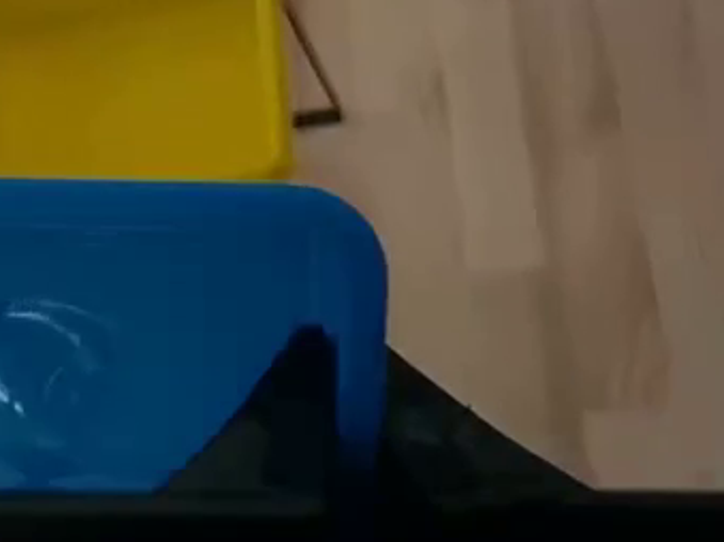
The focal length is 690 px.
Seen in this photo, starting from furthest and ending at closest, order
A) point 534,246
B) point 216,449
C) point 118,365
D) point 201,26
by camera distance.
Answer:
point 534,246 > point 201,26 > point 118,365 > point 216,449

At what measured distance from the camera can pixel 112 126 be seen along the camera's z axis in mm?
277

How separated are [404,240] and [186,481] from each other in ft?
1.165

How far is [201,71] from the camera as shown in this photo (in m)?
0.270

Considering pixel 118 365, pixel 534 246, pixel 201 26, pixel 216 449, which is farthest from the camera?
pixel 534 246

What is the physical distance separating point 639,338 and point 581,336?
0.092 ft

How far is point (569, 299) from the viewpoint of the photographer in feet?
1.280

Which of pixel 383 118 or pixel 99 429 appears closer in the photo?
pixel 99 429

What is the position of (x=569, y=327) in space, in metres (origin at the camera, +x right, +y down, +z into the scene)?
(0.109, 0.030, 0.387)

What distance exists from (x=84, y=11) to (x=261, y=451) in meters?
0.258

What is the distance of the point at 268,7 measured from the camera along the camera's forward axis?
0.211 metres

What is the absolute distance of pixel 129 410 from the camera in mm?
156

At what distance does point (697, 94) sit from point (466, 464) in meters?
0.394

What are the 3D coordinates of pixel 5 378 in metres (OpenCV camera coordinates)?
(-0.084, 0.026, 0.154)

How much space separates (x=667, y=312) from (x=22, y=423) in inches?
12.90

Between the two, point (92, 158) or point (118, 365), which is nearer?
point (118, 365)

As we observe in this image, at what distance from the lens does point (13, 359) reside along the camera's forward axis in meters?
0.153

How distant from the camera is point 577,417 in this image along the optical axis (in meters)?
0.378

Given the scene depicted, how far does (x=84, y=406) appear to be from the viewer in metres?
0.156

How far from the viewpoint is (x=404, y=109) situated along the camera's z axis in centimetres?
42.7

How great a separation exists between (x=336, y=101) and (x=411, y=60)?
0.171ft

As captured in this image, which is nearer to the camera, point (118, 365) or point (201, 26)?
point (118, 365)

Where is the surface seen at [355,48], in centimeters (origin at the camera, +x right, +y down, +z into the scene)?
(-0.5, -14.3, 44.0)
